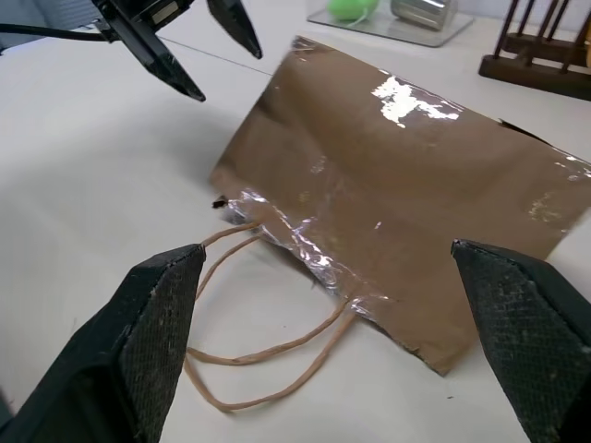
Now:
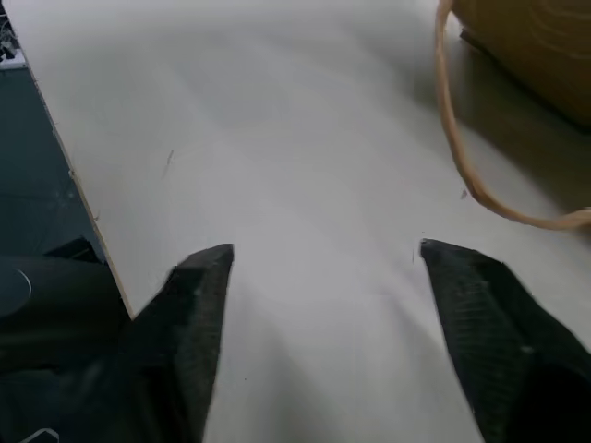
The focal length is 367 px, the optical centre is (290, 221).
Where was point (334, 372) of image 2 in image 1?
out of view
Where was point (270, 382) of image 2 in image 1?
out of view
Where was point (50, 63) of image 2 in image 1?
out of view
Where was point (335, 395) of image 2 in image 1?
out of view
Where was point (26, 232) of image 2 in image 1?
out of view
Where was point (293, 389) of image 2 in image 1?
out of view
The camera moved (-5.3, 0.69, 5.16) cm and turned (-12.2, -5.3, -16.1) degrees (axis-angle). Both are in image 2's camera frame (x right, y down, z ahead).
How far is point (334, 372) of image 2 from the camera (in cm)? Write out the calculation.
Match in image 1: out of view, so can't triangulate
Depth ≈ 13.1 cm
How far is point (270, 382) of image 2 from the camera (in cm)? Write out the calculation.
Match in image 1: out of view, so can't triangulate
Depth ≈ 12.7 cm
